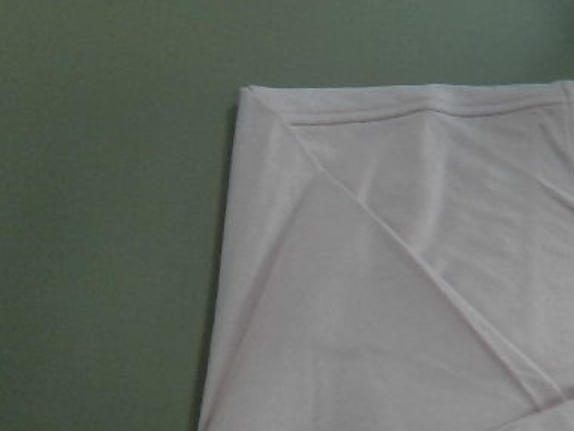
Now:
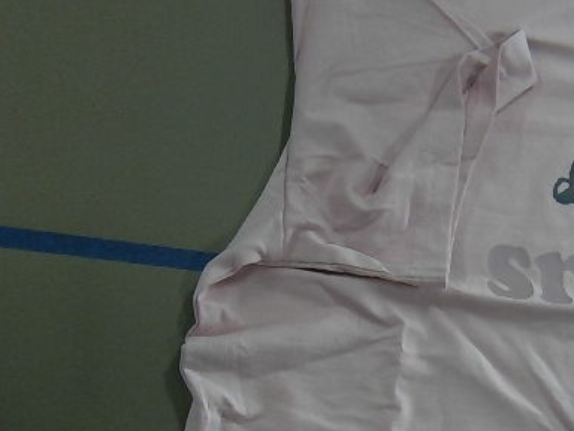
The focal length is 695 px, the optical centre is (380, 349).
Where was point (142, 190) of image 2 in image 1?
out of view
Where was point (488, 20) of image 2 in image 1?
[567, 361]
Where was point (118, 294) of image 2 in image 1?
out of view
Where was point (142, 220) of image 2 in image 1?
out of view
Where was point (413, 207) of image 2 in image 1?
out of view
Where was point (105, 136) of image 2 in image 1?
out of view
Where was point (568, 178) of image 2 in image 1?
out of view
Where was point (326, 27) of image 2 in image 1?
[274, 374]
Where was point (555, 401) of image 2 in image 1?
out of view
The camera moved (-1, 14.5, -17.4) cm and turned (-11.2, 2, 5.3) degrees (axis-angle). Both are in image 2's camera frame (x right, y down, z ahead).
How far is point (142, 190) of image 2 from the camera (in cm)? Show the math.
Match in image 1: out of view, so can't triangulate
Estimated depth ≈ 33.2 cm
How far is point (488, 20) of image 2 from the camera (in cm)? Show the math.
Match in image 1: (567, 361)
Lens distortion: small
Without the rotation = (567, 361) rotated by (11.2, -2, -5.3) degrees = (538, 208)
Shift in y = 208 − 20 = 188 px
Pixels from centre = 208 − 349 = -141 px
Depth = (focal length × move down − pixels from centre × move ahead) ÷ shift = (695 × 14.5 − (-141) × (-17.4)) ÷ 188 = (10077.5 − 2453.4) ÷ 188 = 7624.1 ÷ 188 = 40.6 cm
